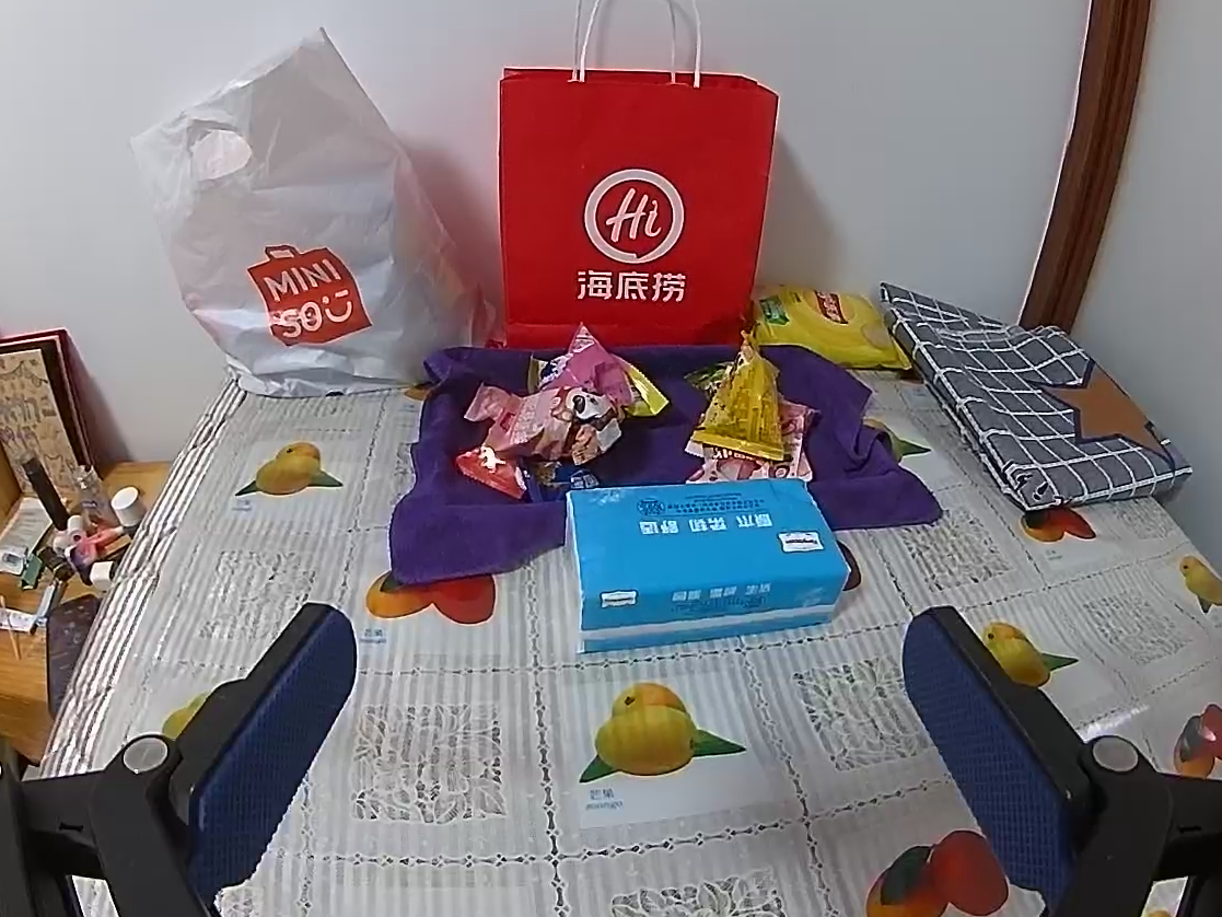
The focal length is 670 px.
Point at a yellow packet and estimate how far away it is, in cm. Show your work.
Position in the image: (741, 418)
Edge pixels: (738, 451), (762, 356)
Apparent size = √((762 − 738)² + (451 − 356)²) = 98 px
Real size ≈ 7.2 cm
Depth = focal length × real size ÷ apparent size = 670 × 7.2 ÷ 98 = 49.2 cm
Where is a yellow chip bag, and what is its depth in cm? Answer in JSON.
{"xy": [845, 329], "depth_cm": 67.2}
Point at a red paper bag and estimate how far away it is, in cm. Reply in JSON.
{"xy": [631, 176], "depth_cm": 53.6}
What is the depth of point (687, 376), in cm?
61.8
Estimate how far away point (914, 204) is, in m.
0.702
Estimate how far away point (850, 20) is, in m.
0.569
